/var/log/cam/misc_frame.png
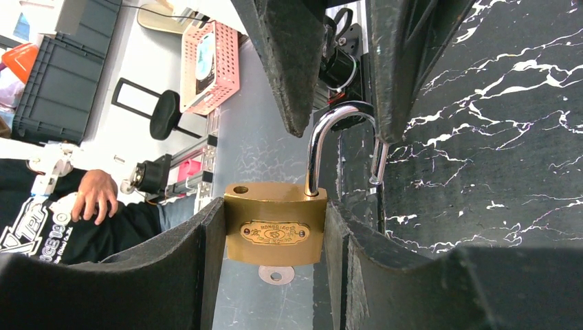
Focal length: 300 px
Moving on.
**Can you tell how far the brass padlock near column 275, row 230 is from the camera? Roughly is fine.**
About 139 mm.

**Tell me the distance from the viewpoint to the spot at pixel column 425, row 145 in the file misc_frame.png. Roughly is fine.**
About 392 mm.

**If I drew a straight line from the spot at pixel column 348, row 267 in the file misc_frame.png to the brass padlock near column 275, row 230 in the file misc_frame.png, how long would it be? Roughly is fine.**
About 62 mm.

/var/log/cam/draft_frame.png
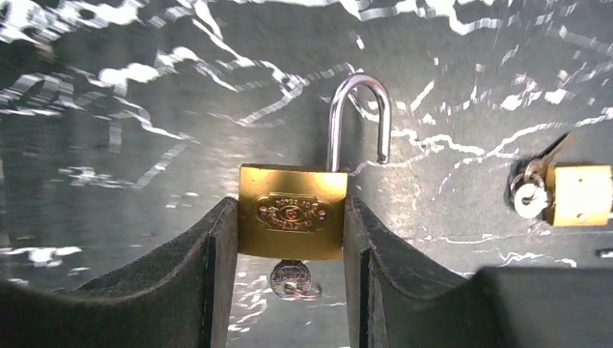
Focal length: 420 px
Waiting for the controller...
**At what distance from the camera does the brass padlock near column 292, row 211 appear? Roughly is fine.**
About 142 mm.

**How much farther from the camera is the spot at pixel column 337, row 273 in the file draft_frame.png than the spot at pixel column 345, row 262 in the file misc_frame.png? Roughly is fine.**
139 mm.

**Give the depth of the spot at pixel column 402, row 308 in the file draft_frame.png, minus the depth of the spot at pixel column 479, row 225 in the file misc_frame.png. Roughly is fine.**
-277 mm.

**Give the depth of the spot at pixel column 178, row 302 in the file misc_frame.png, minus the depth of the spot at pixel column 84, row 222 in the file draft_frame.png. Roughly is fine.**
-160 mm.

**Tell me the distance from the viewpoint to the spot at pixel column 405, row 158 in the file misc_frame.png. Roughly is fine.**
About 409 mm.

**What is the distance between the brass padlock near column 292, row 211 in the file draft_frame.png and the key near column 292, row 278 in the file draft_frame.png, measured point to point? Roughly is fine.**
About 28 mm.

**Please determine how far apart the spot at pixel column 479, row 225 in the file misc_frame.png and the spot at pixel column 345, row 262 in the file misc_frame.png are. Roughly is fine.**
About 307 mm.

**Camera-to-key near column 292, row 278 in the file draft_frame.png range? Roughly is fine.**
About 154 mm.

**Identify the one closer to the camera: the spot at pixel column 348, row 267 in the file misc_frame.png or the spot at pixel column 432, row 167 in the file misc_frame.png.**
The spot at pixel column 348, row 267 in the file misc_frame.png.

